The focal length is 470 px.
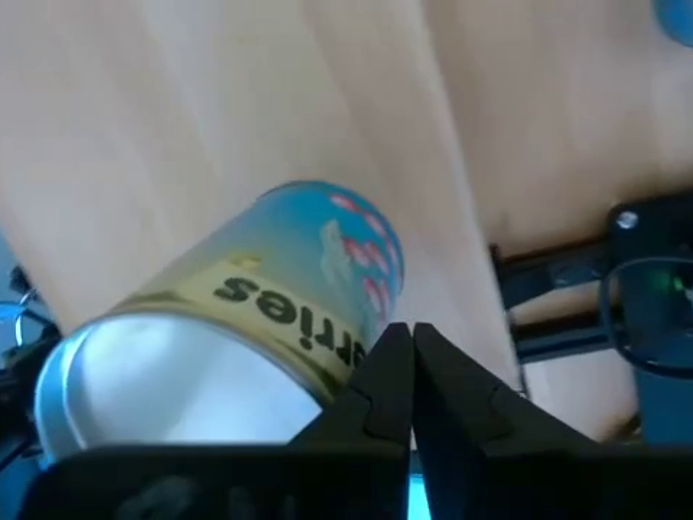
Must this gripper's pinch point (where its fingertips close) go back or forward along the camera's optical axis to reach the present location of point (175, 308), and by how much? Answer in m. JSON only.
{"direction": "back", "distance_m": 0.023}

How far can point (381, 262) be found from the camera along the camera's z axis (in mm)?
140

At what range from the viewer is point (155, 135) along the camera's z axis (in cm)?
17.5

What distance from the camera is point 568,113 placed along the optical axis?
27.6cm

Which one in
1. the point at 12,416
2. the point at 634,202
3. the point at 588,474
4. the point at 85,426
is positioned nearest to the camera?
the point at 588,474

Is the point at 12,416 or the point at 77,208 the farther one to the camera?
the point at 12,416

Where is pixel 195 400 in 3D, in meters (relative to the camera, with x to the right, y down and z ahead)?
(-0.031, 0.029, 0.098)

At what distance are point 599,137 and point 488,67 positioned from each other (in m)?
0.08

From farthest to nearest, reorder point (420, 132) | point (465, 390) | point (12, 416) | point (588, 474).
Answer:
point (12, 416), point (420, 132), point (465, 390), point (588, 474)

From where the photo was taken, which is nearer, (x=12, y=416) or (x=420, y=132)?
(x=420, y=132)

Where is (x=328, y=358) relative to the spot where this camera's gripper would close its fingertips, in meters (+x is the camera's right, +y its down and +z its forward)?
(-0.019, 0.001, -0.017)

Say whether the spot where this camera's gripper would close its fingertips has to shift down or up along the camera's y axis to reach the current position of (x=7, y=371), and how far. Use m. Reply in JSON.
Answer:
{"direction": "down", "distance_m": 0.091}

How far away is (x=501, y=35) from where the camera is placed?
26.7 cm

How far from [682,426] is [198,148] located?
348mm

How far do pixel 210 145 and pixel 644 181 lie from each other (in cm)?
25.8

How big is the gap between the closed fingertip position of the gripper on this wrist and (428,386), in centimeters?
2.8

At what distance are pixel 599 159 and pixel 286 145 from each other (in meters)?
0.21

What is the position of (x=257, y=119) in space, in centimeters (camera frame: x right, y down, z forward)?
(-3.0, -4.9, 16.5)

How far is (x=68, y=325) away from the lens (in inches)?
8.85

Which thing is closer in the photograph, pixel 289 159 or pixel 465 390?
pixel 465 390

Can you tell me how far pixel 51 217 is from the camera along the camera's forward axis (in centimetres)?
20.1

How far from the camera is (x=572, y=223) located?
30.2 cm

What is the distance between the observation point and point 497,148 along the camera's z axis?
29.4cm

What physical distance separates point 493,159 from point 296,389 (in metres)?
0.25

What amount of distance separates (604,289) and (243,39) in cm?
25.1

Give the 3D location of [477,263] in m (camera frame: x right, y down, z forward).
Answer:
(0.047, 0.001, 0.169)

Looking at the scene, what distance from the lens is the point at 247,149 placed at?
170 millimetres
